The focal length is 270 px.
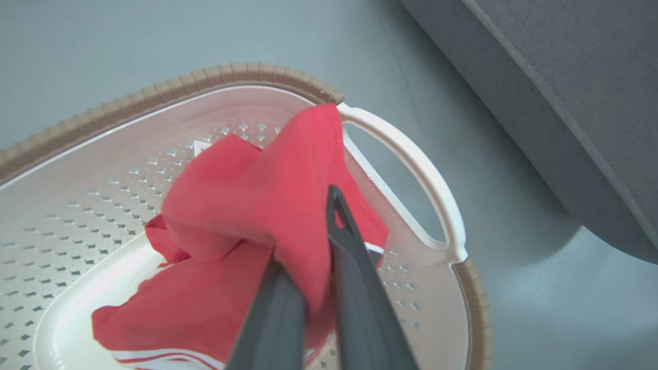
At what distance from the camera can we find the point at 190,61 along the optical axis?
31.8 centimetres

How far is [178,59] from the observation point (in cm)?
31.4

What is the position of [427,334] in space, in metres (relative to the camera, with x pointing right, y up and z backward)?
(0.058, -0.089, -0.161)

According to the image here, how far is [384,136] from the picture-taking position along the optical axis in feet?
0.449

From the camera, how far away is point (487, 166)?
39.3 centimetres

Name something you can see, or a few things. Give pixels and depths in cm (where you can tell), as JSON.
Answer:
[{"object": "striped garment", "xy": [238, 201]}, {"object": "basket", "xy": [139, 104], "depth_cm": 14.4}]

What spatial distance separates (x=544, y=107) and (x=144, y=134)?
358 mm

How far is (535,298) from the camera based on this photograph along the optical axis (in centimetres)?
35.1

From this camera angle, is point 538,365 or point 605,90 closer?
point 605,90

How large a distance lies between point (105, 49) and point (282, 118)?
0.278 metres

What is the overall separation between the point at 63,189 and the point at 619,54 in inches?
16.20

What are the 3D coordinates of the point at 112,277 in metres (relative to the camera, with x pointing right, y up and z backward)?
(-0.192, -0.082, -0.232)

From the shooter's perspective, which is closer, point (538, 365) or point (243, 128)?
point (243, 128)

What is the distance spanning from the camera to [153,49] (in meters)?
0.309

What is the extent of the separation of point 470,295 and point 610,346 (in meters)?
0.418

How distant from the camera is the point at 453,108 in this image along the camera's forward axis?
409 mm

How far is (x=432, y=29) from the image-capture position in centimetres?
33.4

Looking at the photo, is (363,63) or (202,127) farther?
(363,63)
